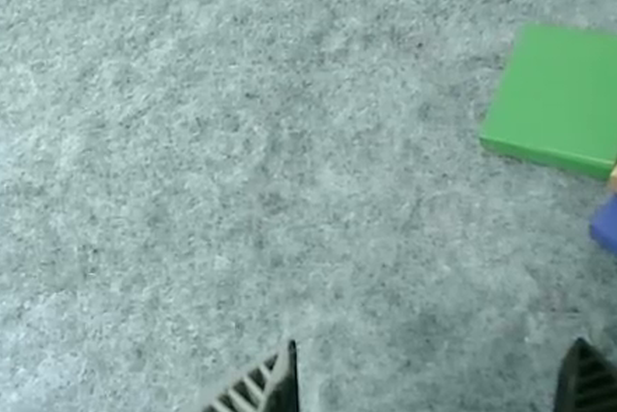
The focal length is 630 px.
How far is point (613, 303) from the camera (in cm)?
14.9
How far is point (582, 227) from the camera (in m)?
0.157
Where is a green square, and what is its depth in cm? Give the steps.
Position in the image: (572, 88)
Edge pixels: (552, 164), (585, 30)
Size in pixels = √((585 - 552)² + (164 - 30)²) = 138 px
True size ≈ 3.8 cm
Depth = focal length · true size / size in pixels = 630 · 3.8 / 138 = 17.3 cm
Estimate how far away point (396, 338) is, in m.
0.162
